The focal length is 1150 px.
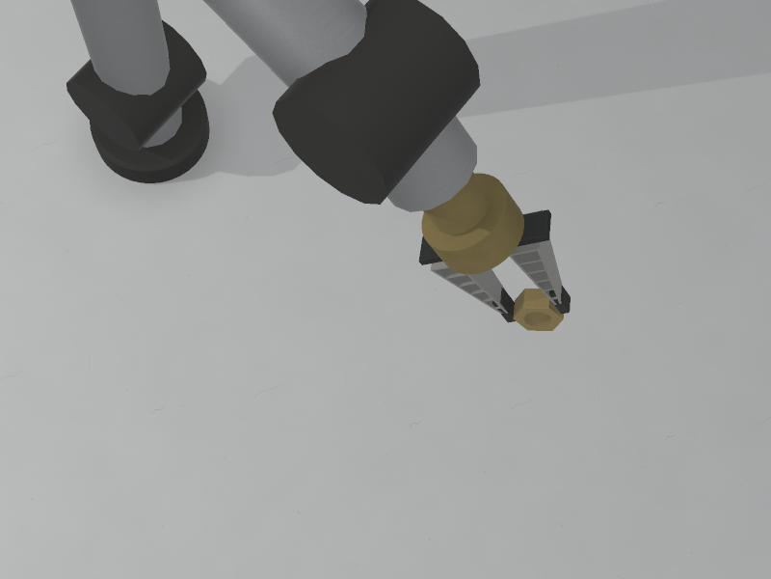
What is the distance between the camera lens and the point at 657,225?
1.127 meters

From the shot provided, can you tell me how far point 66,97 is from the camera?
114.1 centimetres

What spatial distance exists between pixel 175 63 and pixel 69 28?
0.711 feet

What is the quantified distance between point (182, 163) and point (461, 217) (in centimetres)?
43.9

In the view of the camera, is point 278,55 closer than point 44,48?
Yes

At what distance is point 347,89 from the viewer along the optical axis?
0.637 metres

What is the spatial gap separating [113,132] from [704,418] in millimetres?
601

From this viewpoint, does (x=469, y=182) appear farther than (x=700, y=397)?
No

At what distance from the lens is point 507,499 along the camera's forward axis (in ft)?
3.379

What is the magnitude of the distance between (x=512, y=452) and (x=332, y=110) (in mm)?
502

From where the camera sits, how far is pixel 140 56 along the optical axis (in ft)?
3.089

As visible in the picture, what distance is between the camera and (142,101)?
1.000m

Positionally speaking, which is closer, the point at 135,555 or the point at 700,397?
the point at 135,555

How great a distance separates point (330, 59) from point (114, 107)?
393 mm

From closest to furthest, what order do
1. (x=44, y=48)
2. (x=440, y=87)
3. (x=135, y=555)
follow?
(x=440, y=87)
(x=135, y=555)
(x=44, y=48)

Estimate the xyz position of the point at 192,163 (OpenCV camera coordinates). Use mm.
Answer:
(-187, -122, 1112)

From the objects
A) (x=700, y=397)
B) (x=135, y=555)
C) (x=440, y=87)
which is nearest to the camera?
(x=440, y=87)

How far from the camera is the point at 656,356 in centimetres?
108.2

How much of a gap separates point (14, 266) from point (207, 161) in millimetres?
207

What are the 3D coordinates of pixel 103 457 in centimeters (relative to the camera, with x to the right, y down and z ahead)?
(-25.1, 15.0, 102.4)

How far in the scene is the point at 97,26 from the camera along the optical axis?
0.893 m

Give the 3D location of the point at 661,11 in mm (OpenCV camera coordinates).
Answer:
(290, -292, 1210)

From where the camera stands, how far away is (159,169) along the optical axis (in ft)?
3.563
